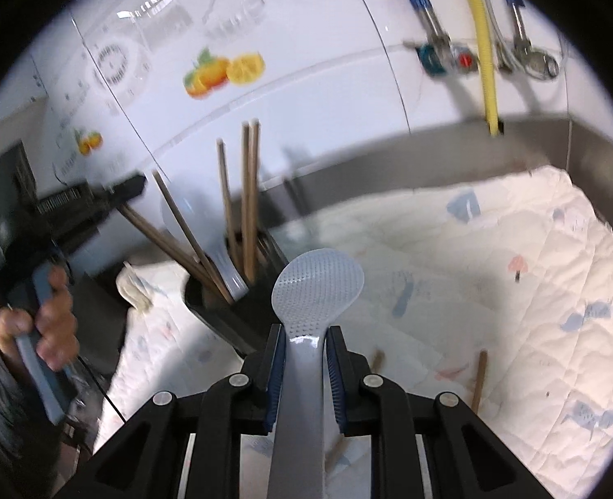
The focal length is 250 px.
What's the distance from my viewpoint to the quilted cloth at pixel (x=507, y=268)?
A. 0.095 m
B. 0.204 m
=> B. 0.204 m
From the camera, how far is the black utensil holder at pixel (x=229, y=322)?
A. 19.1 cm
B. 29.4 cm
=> A. 19.1 cm
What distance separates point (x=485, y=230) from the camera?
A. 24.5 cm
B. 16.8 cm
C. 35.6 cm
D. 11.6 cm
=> A. 24.5 cm
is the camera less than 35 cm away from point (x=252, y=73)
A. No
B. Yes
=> B. Yes
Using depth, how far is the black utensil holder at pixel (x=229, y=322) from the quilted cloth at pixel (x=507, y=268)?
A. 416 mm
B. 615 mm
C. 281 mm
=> C. 281 mm
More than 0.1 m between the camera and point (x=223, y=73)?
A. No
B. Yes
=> B. Yes
